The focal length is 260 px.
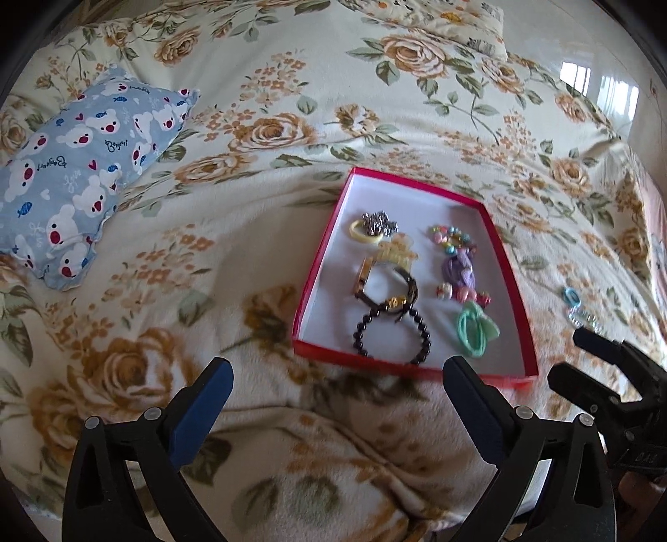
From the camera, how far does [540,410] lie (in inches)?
6.27

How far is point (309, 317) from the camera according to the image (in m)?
0.214

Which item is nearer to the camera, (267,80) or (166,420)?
(166,420)

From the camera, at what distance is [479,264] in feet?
0.926

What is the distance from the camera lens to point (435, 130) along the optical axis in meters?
0.505

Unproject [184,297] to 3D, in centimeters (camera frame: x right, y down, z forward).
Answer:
(-16.2, 1.3, 23.8)

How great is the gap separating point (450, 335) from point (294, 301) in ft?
0.469

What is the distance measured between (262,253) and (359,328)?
138mm

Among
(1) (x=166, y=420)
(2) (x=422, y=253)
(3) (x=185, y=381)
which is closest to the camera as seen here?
(1) (x=166, y=420)

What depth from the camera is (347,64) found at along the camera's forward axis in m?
0.416

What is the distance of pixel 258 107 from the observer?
1.473 ft

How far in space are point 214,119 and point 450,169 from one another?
21.05 inches

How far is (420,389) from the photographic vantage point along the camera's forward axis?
18.7 cm

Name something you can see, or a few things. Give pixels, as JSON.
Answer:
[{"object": "blue hair tie", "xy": [571, 296]}, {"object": "blue bear-print pillow", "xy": [75, 175]}, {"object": "black bead bracelet", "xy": [392, 333]}, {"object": "mint hair tie", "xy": [475, 329]}]

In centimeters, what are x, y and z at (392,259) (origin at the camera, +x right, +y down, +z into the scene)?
(5.4, -2.5, 24.6)

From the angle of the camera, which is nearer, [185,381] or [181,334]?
[185,381]

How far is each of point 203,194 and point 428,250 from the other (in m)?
0.342

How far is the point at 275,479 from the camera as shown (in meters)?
0.145
